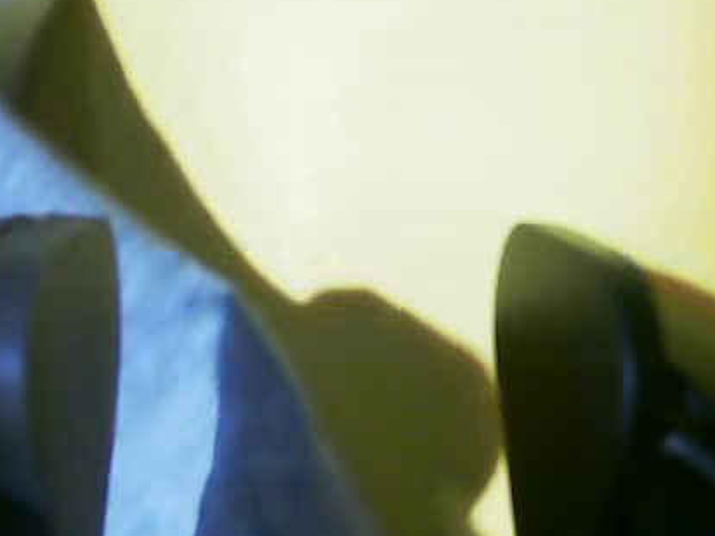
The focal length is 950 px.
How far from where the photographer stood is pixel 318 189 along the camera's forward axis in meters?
0.158

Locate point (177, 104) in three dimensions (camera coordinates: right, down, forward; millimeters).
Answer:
(-33, -29, 171)

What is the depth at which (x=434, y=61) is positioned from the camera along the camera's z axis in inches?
6.09

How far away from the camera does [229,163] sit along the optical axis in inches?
6.52

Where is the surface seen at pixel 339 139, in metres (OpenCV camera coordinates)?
(-0.003, -0.021, 0.159)

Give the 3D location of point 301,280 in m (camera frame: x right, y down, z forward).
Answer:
(-0.009, 0.002, 0.155)

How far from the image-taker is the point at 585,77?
0.145 metres

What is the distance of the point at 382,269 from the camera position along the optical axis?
0.497 feet

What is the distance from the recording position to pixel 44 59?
0.590 ft

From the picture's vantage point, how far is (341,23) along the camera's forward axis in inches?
6.36

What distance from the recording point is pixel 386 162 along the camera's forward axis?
15.5 cm

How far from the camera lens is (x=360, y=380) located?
0.145 m
